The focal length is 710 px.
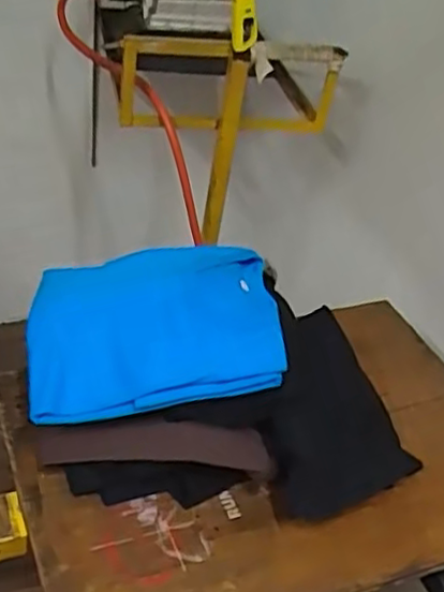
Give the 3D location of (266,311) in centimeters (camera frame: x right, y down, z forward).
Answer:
(4.7, 1.8, 78.4)

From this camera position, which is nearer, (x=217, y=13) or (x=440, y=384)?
(x=440, y=384)

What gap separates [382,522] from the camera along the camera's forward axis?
80.3 centimetres

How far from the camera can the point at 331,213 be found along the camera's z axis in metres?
1.643

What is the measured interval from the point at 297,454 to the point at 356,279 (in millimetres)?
965

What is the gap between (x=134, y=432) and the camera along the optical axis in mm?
797

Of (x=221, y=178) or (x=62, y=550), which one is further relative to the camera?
(x=221, y=178)

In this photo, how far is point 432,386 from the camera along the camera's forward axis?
1.021 meters

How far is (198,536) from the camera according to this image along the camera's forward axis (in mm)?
754

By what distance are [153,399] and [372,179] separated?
1011mm

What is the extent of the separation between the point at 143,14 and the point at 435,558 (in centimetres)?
134.2

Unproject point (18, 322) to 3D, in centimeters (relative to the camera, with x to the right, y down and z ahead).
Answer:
(-65.1, 8.4, 223.2)

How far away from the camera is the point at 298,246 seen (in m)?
1.680

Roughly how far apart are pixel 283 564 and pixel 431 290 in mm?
991

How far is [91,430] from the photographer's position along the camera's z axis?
79.6 centimetres

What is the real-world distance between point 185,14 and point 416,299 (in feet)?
2.673

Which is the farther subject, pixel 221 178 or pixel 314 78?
pixel 314 78

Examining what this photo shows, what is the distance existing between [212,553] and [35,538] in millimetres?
187

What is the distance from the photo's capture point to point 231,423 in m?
0.752

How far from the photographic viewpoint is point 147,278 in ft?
2.795

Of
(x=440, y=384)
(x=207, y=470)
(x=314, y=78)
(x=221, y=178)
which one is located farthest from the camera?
(x=314, y=78)

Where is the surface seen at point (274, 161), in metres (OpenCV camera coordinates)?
(0.108, -0.285, 1.556)

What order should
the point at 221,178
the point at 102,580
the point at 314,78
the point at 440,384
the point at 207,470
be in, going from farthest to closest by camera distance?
1. the point at 314,78
2. the point at 221,178
3. the point at 440,384
4. the point at 207,470
5. the point at 102,580
